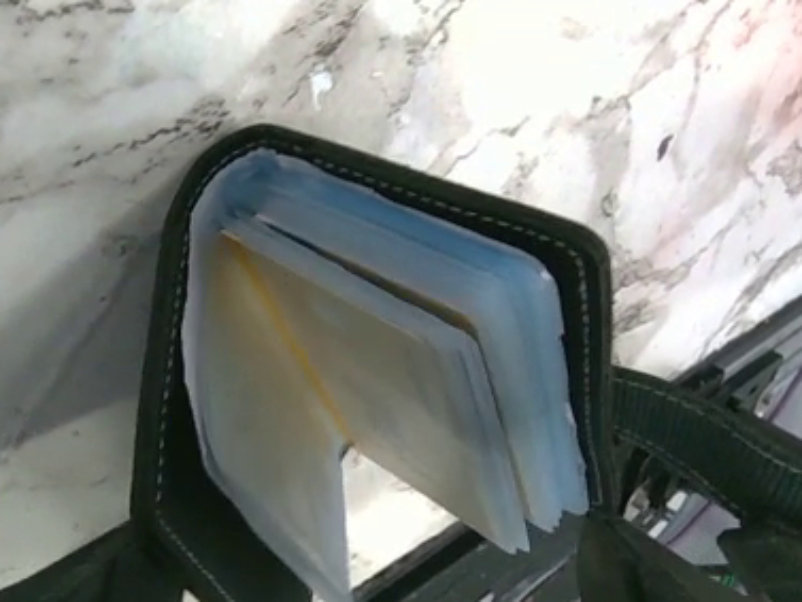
Q: Is the card holder at (x=190, y=524) on the left or right of the gripper as seen in the photo?
A: left
